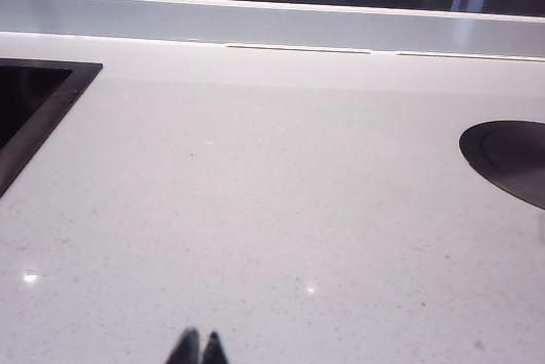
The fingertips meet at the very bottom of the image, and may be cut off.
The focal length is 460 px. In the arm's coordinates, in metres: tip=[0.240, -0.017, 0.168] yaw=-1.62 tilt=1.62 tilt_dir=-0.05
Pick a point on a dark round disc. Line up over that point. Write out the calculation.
Dark round disc: at (518, 155)
Going straight down, the gripper lands: below the picture
Gap right in the picture: about 0.233 m
Gap up in the picture: about 0.281 m
Picture right, in the arm's axes = (cos(yaw), sin(yaw)) = (cos(-1.62), sin(-1.62)) = (-0.049, -0.999)
Picture up, in the arm's axes = (-sin(yaw), cos(yaw)) = (0.999, -0.049)
Move = gap right * picture right + gap up * picture up = 0.233 * (-0.049, -0.999) + 0.281 * (0.999, -0.049) = (0.269, -0.247) m
Goal = tip + move = (0.240, -0.017) + (0.269, -0.247) = (0.509, -0.264) m
Distance to move = sqrt(0.269^2 + (-0.247)^2) = 0.365 m
Lined up already (within 0.02 m)? 0.365 >= 0.02, so no
